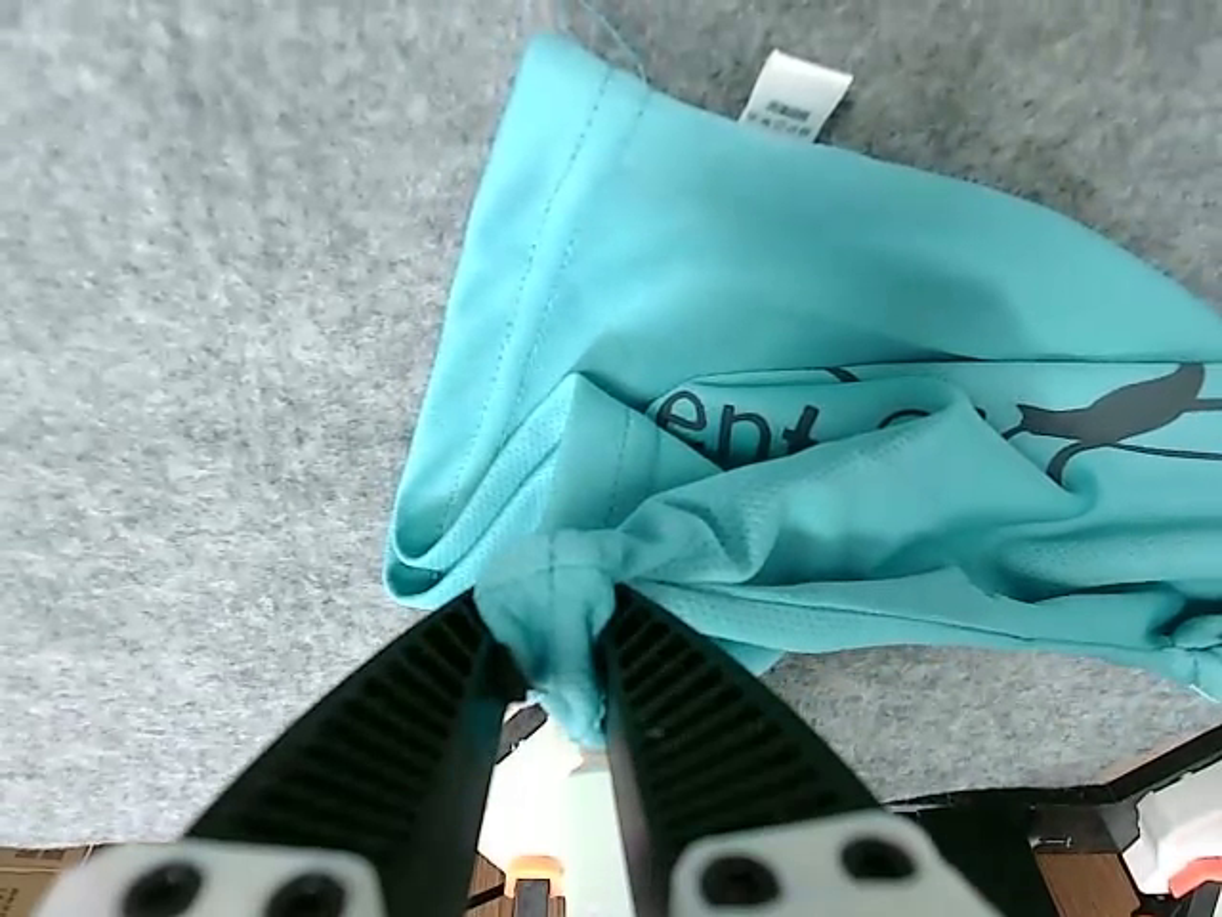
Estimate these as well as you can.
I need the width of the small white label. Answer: 0.5 inches
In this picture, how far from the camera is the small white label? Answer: 5.2 inches
